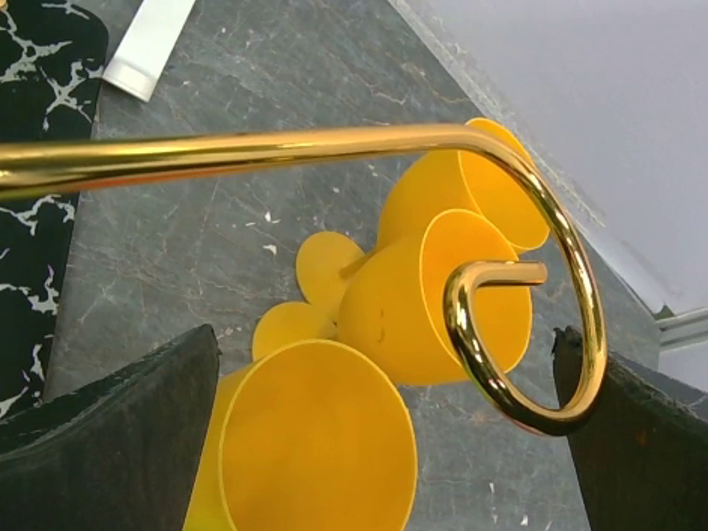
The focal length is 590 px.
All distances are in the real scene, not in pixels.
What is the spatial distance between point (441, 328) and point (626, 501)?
0.239 meters

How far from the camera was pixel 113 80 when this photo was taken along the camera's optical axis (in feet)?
1.213

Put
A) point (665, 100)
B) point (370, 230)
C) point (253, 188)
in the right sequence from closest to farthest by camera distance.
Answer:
1. point (253, 188)
2. point (370, 230)
3. point (665, 100)

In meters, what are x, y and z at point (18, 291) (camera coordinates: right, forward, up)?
(-0.166, 0.299, -0.013)

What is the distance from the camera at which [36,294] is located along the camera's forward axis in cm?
30.4

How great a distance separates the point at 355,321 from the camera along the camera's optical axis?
0.304m

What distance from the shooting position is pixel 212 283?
1.270ft

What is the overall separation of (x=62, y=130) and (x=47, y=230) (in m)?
0.063

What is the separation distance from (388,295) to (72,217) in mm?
183

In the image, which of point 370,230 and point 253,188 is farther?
point 370,230

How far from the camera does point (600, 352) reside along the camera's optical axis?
11.5cm

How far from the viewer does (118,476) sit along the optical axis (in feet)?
0.316

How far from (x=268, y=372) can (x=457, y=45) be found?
52.3 cm

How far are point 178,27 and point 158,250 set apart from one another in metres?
0.162

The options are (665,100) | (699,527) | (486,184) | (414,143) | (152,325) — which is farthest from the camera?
(665,100)

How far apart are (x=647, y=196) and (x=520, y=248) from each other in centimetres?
44.0

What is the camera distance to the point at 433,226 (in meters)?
0.283

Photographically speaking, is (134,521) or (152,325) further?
(152,325)

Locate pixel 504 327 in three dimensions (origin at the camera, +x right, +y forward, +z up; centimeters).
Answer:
(8.0, 30.7, -3.3)

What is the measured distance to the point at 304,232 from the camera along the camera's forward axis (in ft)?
1.475

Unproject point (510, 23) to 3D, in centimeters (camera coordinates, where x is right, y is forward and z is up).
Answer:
(16.3, 60.5, 25.2)

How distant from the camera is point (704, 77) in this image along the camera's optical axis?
0.566m

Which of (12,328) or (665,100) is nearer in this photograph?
(12,328)
